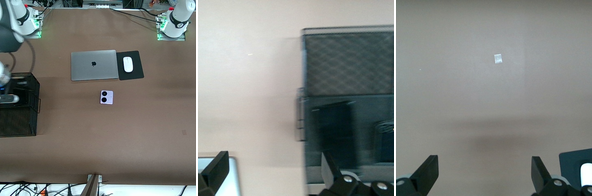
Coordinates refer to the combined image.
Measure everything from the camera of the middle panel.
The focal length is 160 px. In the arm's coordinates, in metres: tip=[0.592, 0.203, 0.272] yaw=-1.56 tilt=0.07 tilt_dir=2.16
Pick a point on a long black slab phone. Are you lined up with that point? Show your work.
Long black slab phone: at (333, 134)
Going straight down, the gripper lands at: (288, 105)
Error right in the image ≈ 0.095 m
Error up in the image ≈ -0.034 m
Image right, in the arm's axes = (cos(yaw), sin(yaw)) = (cos(-1.56), sin(-1.56)) = (0.011, -1.000)
Image up, in the arm's axes = (-sin(yaw), cos(yaw)) = (1.000, 0.011)
Move = error right × image right + error up × image up = 0.095 × (0.011, -1.000) + (-0.034) × (1.000, 0.011) = (-0.033, -0.095) m
Goal = tip + move = (0.592, 0.203) + (-0.033, -0.095) = (0.559, 0.108) m
Distance to move = √((-0.033)² + (-0.095)²) = 0.101 m
Lined up (within 0.02 m)? 0.101 ≥ 0.02, so no
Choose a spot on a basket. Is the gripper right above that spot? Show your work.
Basket: at (347, 61)
Going straight down, the gripper lands at: (288, 105)
Error right in the image ≈ 0.155 m
Error up in the image ≈ 0.114 m
Image right, in the arm's axes = (cos(yaw), sin(yaw)) = (cos(-1.56), sin(-1.56)) = (0.011, -1.000)
Image up, in the arm's axes = (-sin(yaw), cos(yaw)) = (1.000, 0.011)
Move = error right × image right + error up × image up = 0.155 × (0.011, -1.000) + 0.114 × (1.000, 0.011) = (0.116, -0.154) m
Goal = tip + move = (0.592, 0.203) + (0.116, -0.154) = (0.708, 0.049) m
Distance to move = √(0.116² + (-0.154)²) = 0.193 m
Lined up (within 0.02 m)? 0.193 ≥ 0.02, so no
